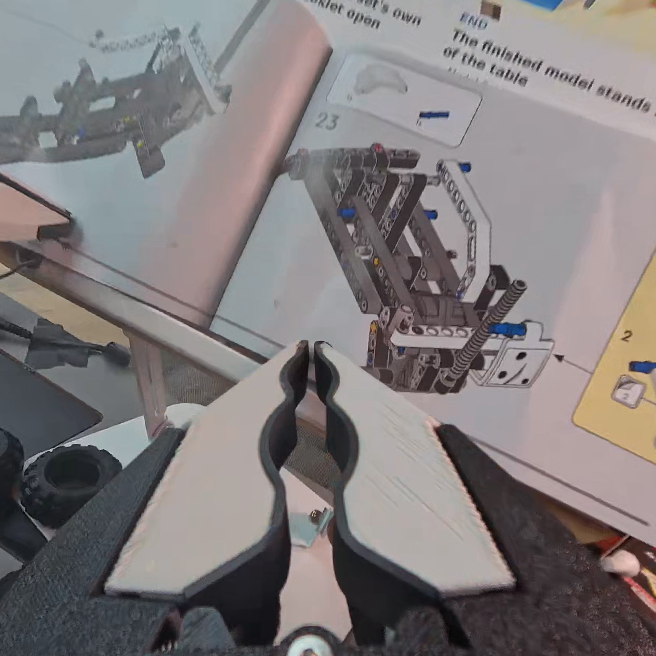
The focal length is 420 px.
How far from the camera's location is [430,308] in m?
0.163

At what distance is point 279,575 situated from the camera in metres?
0.071

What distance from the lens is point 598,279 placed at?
0.158 m

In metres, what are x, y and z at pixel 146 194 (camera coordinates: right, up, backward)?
(-0.073, 0.051, -0.176)

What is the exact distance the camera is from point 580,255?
0.160 metres

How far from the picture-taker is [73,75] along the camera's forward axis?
192mm

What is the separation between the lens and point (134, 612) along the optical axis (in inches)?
2.13

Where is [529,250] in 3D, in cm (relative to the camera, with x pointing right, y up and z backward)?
(7.3, 2.6, -16.2)

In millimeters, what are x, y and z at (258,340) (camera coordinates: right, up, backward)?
(-28, -7, -168)

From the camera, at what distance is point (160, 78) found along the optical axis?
18.5cm

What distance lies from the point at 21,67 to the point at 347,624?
332 mm

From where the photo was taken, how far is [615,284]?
0.157 meters

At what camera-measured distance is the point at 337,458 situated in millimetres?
103
